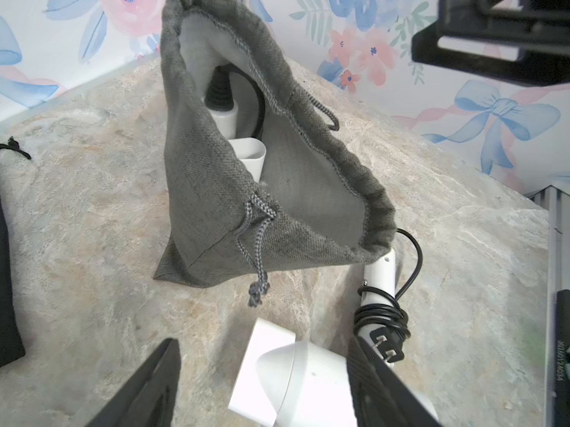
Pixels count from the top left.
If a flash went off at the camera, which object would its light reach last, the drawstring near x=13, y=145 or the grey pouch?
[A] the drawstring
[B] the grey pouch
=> A
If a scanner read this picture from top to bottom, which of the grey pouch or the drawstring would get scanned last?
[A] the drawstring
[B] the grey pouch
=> B
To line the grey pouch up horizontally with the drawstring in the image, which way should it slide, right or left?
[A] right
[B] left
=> B
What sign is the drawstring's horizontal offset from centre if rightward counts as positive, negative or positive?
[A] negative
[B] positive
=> A
